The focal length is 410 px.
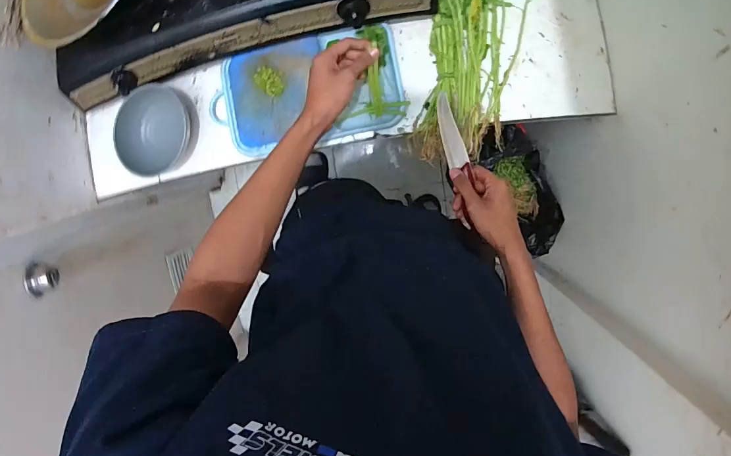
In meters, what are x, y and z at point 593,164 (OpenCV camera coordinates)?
(0.511, -0.148, 0.803)

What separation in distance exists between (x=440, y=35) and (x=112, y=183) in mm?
704

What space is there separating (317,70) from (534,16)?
1.489 feet

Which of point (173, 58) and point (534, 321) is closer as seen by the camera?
point (534, 321)

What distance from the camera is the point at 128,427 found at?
0.608ft

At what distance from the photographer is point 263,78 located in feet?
2.11

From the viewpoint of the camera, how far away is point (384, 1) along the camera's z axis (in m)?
0.58

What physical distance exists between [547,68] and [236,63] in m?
0.57

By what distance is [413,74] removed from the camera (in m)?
0.68

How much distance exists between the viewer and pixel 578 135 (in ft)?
2.81

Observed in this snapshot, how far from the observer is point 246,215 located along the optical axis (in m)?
0.43

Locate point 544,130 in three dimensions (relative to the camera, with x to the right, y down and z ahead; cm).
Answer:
(51.7, -28.8, 107.7)

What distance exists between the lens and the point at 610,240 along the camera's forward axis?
754 mm

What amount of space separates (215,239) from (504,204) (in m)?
0.38

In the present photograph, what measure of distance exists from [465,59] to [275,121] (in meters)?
0.35

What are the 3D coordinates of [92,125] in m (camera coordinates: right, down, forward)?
(-0.593, -0.216, 0.704)

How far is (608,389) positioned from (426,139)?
0.69 metres

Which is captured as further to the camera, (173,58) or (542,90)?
(542,90)

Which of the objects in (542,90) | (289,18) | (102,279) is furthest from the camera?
(102,279)

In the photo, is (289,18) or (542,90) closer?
(289,18)

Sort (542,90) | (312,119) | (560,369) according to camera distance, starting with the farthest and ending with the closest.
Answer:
(542,90)
(312,119)
(560,369)

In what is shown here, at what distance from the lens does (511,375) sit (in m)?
0.32

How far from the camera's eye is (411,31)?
663 millimetres
